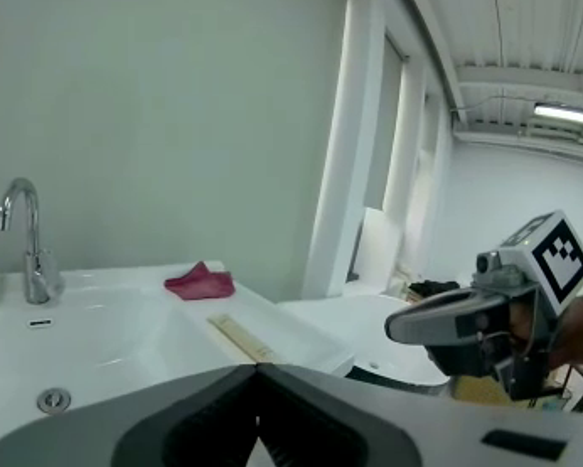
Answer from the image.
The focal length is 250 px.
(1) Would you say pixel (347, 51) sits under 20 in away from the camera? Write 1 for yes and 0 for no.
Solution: 0
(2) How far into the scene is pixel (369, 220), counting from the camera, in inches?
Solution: Around 93.4 in.
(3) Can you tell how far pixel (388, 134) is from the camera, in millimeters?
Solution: Around 2091 mm.
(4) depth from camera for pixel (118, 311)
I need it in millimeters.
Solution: Around 474 mm.
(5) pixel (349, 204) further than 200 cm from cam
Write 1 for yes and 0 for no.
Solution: 0
